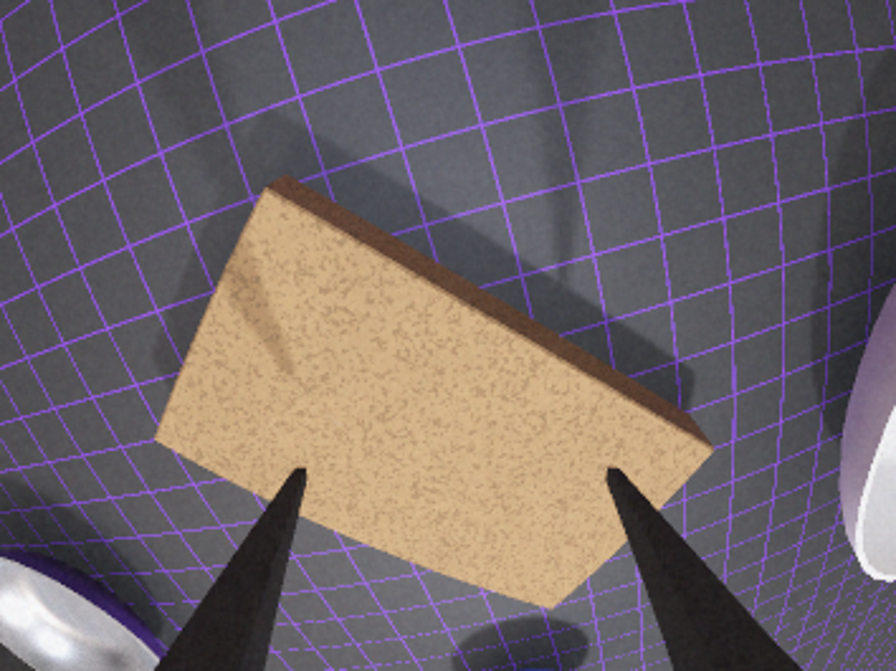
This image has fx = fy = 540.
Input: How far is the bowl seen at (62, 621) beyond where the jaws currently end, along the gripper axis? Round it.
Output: 4 centimeters
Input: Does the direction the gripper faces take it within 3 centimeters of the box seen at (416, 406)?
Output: Yes
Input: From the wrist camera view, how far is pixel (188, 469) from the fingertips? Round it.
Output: 11 centimeters
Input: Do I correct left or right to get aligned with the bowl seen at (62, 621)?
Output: Left
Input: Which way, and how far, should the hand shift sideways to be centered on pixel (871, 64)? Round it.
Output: Right: 15 centimeters
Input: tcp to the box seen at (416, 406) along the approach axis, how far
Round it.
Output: 2 centimeters
